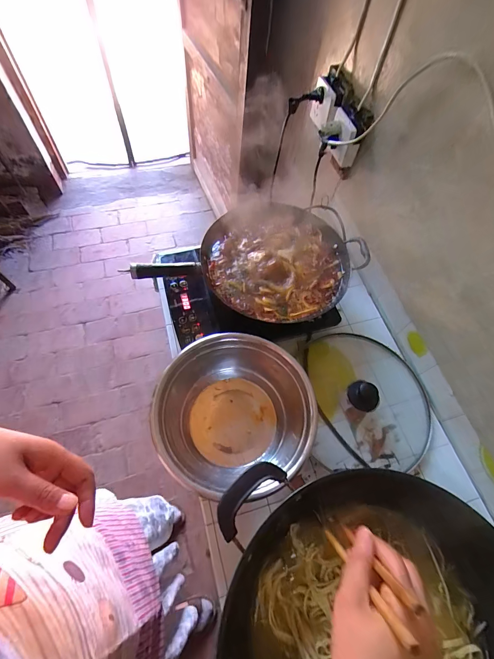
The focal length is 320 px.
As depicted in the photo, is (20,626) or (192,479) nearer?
(20,626)

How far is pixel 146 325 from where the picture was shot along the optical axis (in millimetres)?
1505

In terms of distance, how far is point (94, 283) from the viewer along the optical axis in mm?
1605

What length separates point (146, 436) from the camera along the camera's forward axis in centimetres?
128.1

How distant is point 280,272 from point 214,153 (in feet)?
3.87

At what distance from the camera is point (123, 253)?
5.726 feet

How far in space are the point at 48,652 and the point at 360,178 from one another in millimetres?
880

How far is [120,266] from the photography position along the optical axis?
1.66m

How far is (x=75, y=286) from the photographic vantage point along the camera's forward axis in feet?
5.23

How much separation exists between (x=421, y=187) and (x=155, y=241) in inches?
59.16

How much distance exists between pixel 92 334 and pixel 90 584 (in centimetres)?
126.4

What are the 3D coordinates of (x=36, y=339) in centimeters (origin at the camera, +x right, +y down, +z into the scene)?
(-96.4, 4.4, 144.4)

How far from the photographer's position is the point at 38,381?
1.36 m

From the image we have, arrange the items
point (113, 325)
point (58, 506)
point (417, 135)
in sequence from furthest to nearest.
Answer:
point (113, 325)
point (417, 135)
point (58, 506)

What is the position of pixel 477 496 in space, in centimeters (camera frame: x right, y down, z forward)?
(43.4, 31.5, 59.3)

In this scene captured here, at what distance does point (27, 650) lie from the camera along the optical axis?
26.2cm

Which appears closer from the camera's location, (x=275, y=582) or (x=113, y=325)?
(x=275, y=582)

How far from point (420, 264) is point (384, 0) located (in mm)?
458

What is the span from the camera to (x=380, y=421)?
644mm

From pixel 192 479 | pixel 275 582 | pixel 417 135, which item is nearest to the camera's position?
pixel 275 582

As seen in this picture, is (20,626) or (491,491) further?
(491,491)

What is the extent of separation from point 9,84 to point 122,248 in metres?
0.83

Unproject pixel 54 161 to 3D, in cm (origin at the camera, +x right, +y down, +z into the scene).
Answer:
(-107.1, -93.7, 175.3)
